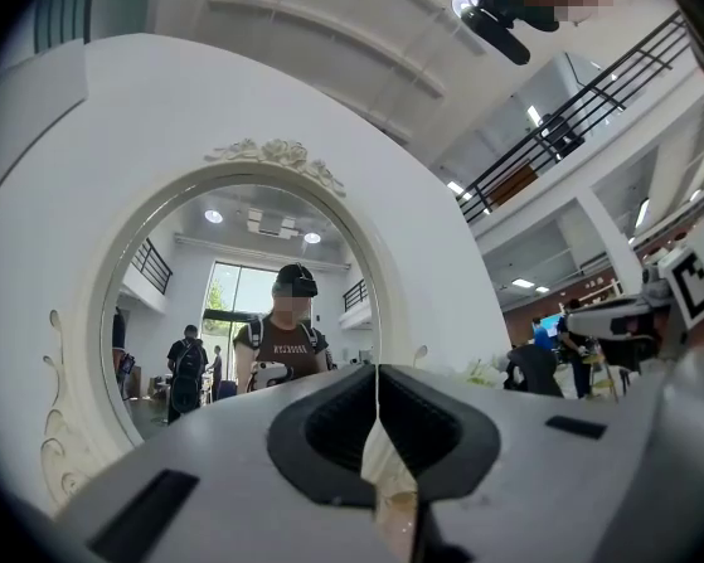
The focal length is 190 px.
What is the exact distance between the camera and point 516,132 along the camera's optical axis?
2.754 meters

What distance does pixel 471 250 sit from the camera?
75.6cm

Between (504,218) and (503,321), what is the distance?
2.364 metres

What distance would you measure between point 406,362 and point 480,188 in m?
3.748

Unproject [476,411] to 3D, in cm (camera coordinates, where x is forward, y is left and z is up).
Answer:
(5.0, -4.1, -4.5)

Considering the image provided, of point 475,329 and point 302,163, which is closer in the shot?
point 302,163

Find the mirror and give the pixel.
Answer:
(241,310)

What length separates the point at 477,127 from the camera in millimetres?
2808

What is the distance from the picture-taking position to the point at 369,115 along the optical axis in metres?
3.749

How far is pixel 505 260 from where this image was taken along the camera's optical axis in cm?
300.9

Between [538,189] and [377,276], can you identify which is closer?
[377,276]

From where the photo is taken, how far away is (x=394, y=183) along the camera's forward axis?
0.617m

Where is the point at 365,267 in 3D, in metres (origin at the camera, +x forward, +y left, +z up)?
(0.386, -0.028, 0.028)

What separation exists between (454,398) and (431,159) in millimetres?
5127

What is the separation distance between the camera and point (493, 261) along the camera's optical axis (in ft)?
9.954

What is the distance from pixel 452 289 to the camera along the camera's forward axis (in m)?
0.520

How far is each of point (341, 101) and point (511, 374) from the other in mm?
5602

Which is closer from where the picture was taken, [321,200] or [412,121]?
[321,200]
